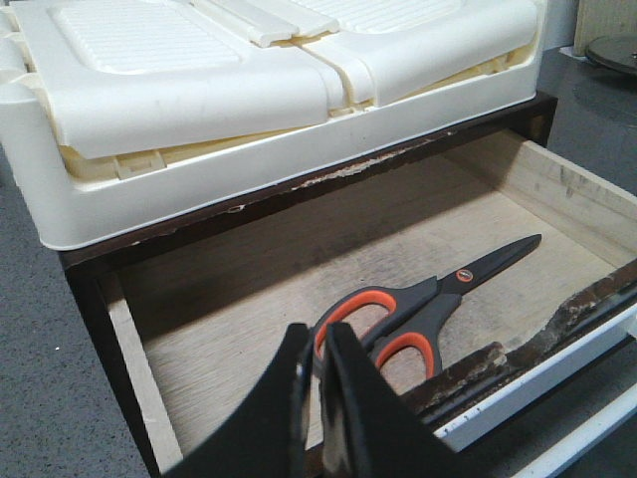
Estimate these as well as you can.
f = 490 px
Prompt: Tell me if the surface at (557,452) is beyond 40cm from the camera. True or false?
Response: false

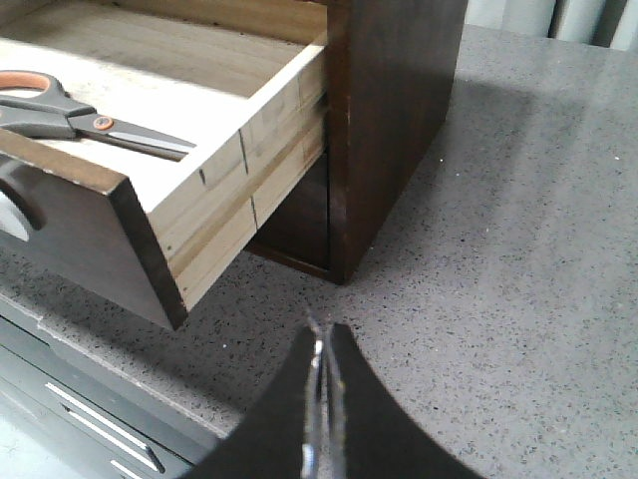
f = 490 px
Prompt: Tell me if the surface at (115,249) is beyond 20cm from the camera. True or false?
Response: false

